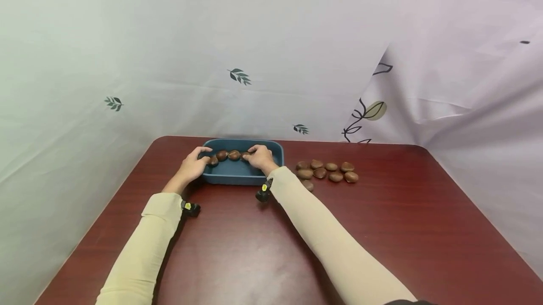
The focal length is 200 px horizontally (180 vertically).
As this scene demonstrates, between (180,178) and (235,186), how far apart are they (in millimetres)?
150

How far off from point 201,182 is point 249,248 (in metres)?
0.238

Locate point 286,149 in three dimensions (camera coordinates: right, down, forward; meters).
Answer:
(0.042, -0.014, 0.724)

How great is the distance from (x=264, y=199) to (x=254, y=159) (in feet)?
0.393

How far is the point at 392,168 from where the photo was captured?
0.651 meters

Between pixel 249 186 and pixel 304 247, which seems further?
pixel 249 186

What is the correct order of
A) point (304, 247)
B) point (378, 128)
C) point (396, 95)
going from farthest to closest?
point (378, 128) > point (396, 95) > point (304, 247)

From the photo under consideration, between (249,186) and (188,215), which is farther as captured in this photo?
(249,186)

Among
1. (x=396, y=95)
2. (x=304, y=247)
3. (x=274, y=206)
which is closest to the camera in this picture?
(x=304, y=247)

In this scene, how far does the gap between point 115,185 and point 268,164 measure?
15.46 inches

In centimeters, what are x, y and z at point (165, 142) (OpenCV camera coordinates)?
(-38.0, -4.2, 67.4)

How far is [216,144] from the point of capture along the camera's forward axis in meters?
0.609

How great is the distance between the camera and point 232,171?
59.8 centimetres

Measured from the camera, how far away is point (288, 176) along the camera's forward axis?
0.449 m

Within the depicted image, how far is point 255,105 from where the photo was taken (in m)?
0.602

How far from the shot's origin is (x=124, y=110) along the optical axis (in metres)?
0.517

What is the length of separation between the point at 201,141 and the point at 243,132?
0.163m

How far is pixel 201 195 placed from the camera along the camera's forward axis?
1.736 ft

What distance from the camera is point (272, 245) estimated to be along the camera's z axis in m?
0.444

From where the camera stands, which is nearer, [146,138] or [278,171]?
[278,171]

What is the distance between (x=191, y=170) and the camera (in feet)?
1.586

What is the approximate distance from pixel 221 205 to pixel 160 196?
147 mm

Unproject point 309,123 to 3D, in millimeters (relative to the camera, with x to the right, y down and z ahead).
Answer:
(116, -111, 672)
